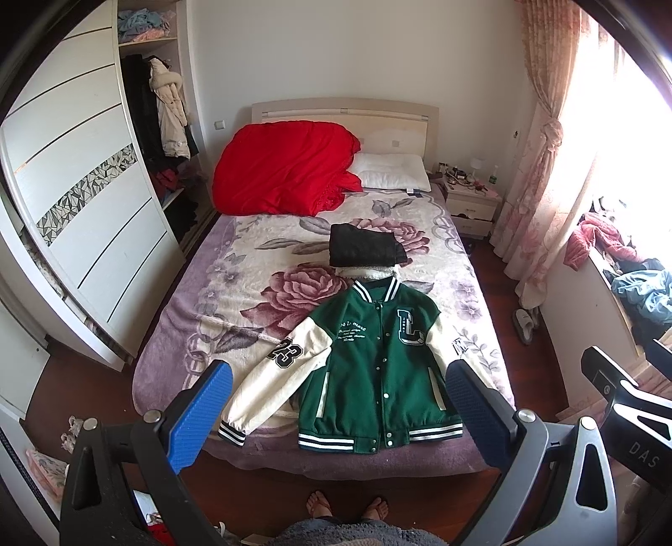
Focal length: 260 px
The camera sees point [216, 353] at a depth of 0.81 meters.
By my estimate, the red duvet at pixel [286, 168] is 1.35 meters from the camera.
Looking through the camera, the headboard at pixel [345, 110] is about 1.58 meters away.
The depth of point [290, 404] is 0.70 meters.
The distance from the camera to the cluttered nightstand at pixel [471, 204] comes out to 1.80 meters.
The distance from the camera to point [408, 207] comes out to 1.47 meters.
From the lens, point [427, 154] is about 1.82 meters away.
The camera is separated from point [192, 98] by 1.47 meters.
